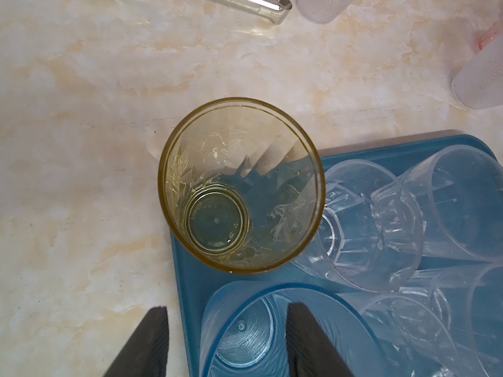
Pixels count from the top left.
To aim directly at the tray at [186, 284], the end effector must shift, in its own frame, down.
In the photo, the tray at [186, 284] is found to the left of the gripper.
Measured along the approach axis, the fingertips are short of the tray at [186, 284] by 11.6 centimetres.
